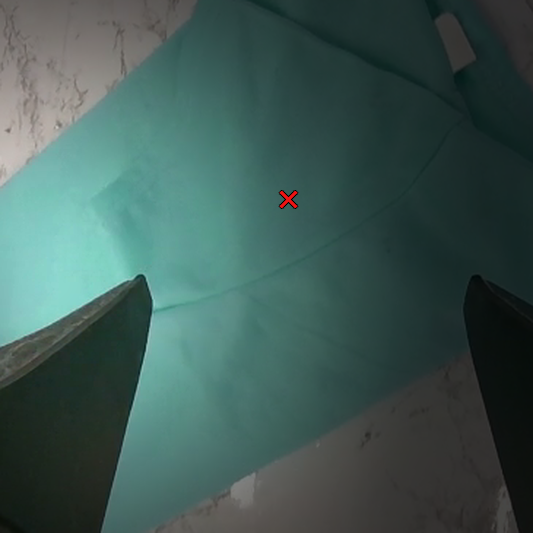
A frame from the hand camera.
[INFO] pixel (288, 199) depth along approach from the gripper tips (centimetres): 10.5
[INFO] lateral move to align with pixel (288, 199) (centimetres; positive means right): -0.9
